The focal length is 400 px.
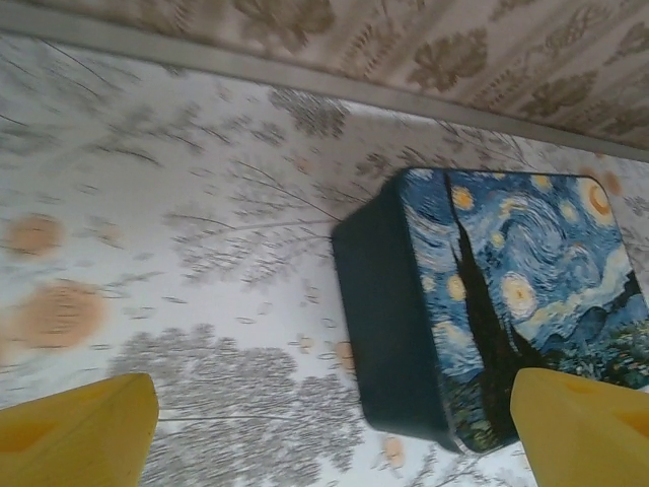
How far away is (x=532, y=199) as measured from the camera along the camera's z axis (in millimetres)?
221

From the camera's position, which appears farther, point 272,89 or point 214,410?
point 272,89

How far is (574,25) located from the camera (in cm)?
29.6

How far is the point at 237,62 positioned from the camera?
0.857 feet

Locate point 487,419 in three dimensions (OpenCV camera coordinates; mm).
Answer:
(66, 73, 163)

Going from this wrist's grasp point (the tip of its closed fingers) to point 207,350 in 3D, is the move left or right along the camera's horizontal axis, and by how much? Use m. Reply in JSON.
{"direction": "left", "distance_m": 0.061}

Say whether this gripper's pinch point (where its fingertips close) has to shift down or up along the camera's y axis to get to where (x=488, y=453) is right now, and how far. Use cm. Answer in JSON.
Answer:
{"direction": "down", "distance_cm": 5.1}

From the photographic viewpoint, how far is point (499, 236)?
0.200 m

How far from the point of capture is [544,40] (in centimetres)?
30.6

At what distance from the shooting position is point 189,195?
21.4 centimetres

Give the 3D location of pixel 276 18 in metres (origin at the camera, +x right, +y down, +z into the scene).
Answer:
(-0.034, -0.149, 0.259)

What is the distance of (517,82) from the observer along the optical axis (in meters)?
0.353

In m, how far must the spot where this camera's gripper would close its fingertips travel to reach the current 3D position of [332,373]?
0.131

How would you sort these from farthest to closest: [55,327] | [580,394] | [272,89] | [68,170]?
1. [272,89]
2. [68,170]
3. [55,327]
4. [580,394]

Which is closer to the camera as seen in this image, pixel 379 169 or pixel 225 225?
pixel 225 225

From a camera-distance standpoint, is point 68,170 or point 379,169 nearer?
point 68,170

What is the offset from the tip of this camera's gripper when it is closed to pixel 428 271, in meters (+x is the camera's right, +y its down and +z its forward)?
(0.042, -0.022, 0.080)

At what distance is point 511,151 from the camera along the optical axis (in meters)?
0.356

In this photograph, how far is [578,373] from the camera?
0.196m

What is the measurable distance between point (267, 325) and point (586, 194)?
21.3 centimetres

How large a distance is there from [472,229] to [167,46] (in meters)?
0.211

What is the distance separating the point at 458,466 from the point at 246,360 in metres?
0.146

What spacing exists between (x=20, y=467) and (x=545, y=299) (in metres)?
0.212

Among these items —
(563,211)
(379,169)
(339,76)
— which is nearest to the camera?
(563,211)

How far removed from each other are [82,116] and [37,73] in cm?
3.0

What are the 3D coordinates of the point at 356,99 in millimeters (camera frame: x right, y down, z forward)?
(22, -110, 300)

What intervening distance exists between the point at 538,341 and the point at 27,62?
11.42 inches
